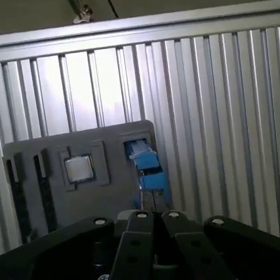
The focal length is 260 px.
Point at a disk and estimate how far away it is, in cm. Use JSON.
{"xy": [149, 165], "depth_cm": 19.8}
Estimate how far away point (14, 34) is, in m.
0.34
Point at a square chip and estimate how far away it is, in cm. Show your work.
Pixel: (78, 169)
Opposite edges: (76, 156), (81, 181)
Size in the image = √((81 - 76)² + (181 - 156)²) = 25 px
Physical size ≈ 3.4 cm
Distance from the camera = focal length × physical size / size in the image = 260 × 3.4 / 25 = 35.4 cm
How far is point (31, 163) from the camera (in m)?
0.34
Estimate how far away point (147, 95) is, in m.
0.35
